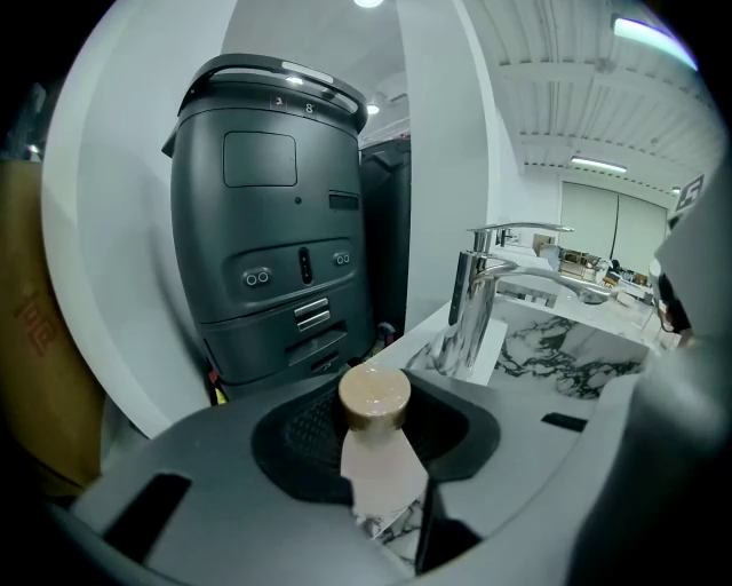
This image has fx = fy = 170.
the dark grey machine located at 276,219 camera range (cm): 34.0
the tan round cap located at 374,395 z-depth (cm): 7.5
sensor-to-spot at 319,174 distance (cm): 38.1
measured depth of the spot at 440,323 (cm): 24.2
